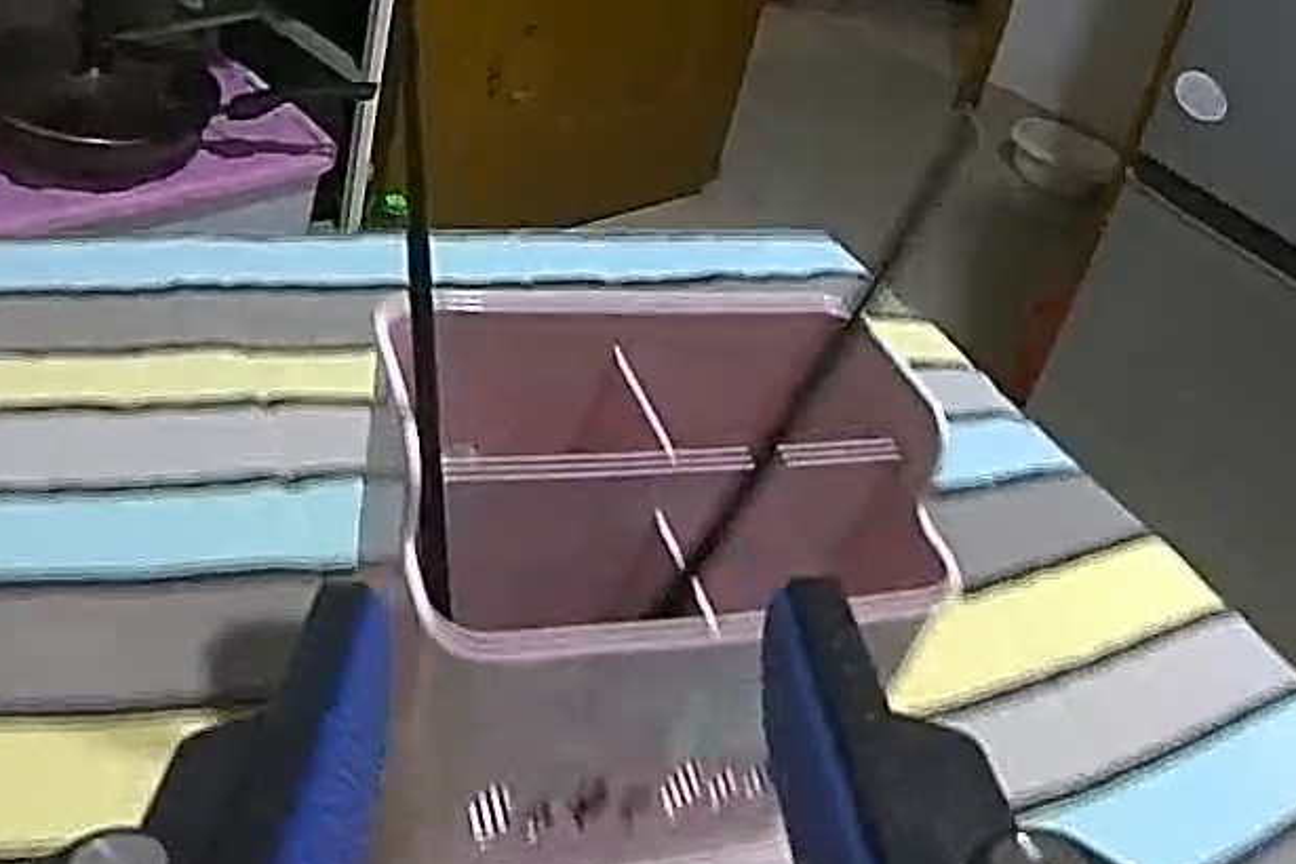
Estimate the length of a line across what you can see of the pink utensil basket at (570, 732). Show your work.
Physical size: about 16.4 cm
Edge pixels: (652, 293), (669, 854)
Apparent size = sqrt((669 - 652)^2 + (854 - 293)^2) = 561 px
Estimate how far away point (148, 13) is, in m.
1.613
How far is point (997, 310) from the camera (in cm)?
226.4
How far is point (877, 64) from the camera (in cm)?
336.9
